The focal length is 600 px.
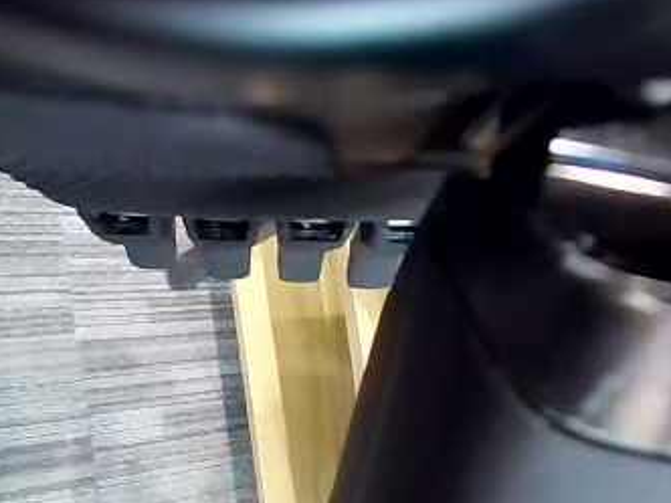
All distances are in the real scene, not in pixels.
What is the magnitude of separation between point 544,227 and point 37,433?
1.776 ft

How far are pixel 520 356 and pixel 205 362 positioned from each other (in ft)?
1.841

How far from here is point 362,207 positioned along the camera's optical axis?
0.063 meters

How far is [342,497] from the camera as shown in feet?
0.188

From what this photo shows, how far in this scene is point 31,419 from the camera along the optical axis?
483 mm

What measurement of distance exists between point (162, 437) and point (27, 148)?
53.0 centimetres

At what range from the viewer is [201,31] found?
0.045m

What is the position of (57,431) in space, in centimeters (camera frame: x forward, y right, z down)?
(49.2, -24.5, 15.7)

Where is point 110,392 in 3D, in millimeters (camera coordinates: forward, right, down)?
(522, -207, 128)

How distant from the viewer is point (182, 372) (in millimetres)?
561

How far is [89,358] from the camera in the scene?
1.703 ft

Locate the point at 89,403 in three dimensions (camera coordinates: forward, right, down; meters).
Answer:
(0.511, -0.222, 0.135)

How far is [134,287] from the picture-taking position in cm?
55.3

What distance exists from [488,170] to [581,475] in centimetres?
2.4

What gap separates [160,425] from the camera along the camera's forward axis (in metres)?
0.539

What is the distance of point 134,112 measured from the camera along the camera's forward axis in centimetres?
5.2

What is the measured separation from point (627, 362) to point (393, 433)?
1.9 cm
